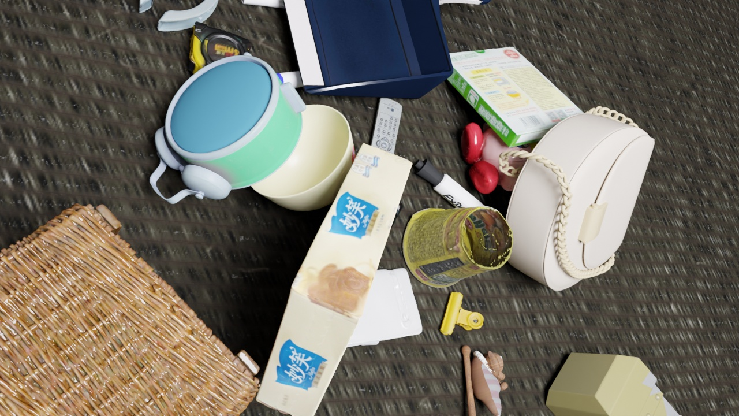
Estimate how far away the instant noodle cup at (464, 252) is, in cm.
61.2
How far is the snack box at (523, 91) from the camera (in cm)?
69.6
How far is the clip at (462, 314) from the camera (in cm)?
64.9
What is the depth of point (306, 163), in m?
0.53
